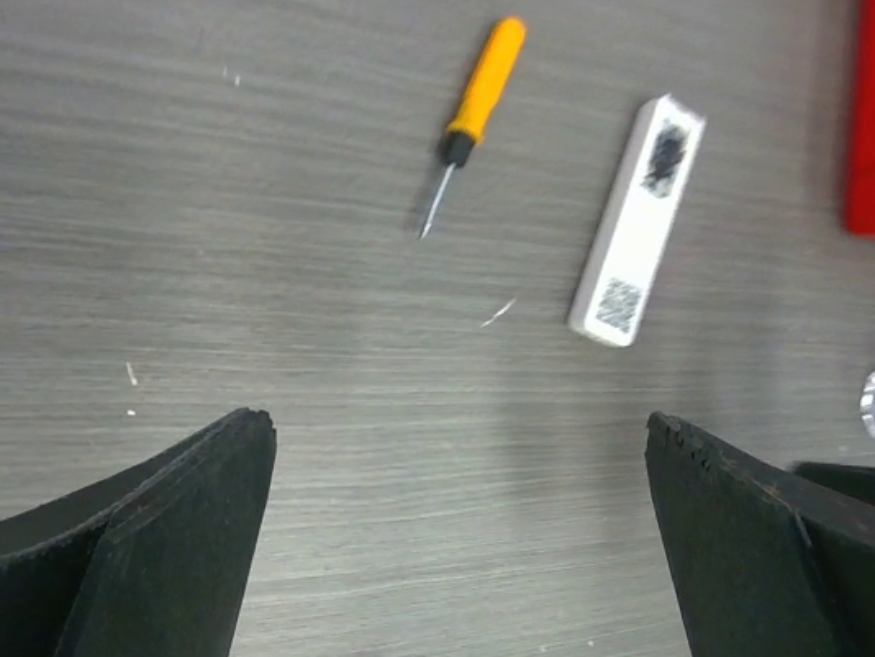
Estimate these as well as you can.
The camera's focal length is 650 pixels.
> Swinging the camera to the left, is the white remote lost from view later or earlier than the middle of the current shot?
earlier
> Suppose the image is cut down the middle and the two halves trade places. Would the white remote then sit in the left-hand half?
yes
